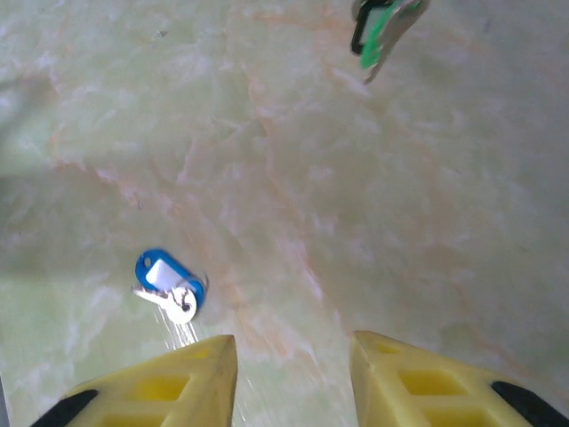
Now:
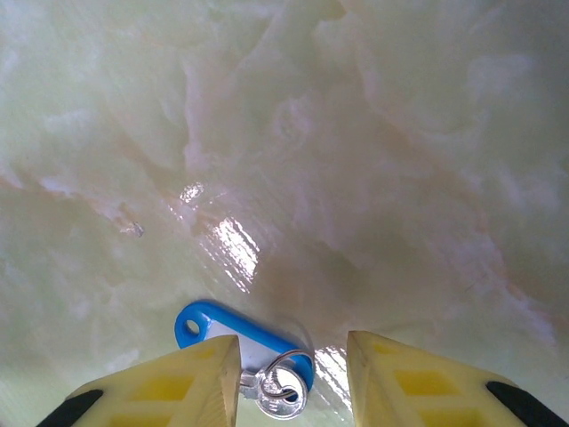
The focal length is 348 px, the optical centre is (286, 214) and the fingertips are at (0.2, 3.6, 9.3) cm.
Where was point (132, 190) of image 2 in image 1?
[144, 186]
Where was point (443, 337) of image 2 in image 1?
[272, 289]
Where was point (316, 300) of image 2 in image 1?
[216, 258]
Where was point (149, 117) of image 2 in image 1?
[167, 154]
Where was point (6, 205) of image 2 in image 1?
[70, 178]
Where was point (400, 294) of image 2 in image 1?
[257, 263]
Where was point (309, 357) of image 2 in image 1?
[203, 288]
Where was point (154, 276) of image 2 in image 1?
[136, 231]
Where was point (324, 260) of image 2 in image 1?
[227, 239]
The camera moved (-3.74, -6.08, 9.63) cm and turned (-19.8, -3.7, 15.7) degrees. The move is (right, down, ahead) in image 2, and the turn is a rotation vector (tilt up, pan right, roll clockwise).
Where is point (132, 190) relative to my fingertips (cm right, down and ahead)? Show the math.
Match in image 1: (144, 186)
Lens distortion: small
Without the rotation = (144, 186) rotated by (19.8, 3.7, -15.7) degrees = (141, 101)
Disparity in y = 101 - 190 = -89 px
Pixels from centre = 101 - 214 = -113 px
Depth = (focal length × move down - pixels from centre × move ahead) / disparity = (348 × (-6.08) - (-113) × 9.63) / (-89) = (-2115.84 - (-1088.19)) / (-89) = -1027.65 / (-89) = 11.5 cm
Right of the camera = (x - centre x) × depth / focal length = (132 - 286) × 11.5 / 348 = -5.1 cm
Down from the camera = (y - centre y) × depth / focal length = (190 - 214) × 11.5 / 348 = -0.8 cm
From the fingertips = (right, down, depth) - fingertips = (-5.1, -0.8, 11.5) - (0.2, 3.6, 9.3) = (-5.3, -4.4, 2.2) cm
Between the fingers? no
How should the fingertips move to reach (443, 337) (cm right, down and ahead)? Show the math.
Match in image 1: (272, 289)
Lens distortion: small
Without the rotation = (272, 289) rotated by (19.8, 3.7, -15.7) degrees = (299, 167)
Disparity in y = 167 - 337 = -170 px
Pixels from centre = 167 - 214 = -47 px
Depth = (focal length × move down - pixels from centre × move ahead) / disparity = (348 × (-6.08) - (-47) × 9.63) / (-170) = (-2115.84 - (-452.61)) / (-170) = -1663.23 / (-170) = 9.8 cm
Right of the camera = (x - centre x) × depth / focal length = (443 - 286) × 9.8 / 348 = 4.4 cm
Down from the camera = (y - centre y) × depth / focal length = (337 - 214) × 9.8 / 348 = 3.5 cm
From the fingertips = (right, down, depth) - fingertips = (4.4, 3.5, 9.8) - (0.2, 3.6, 9.3) = (4.2, -0.1, 0.5) cm
Between the fingers? maybe
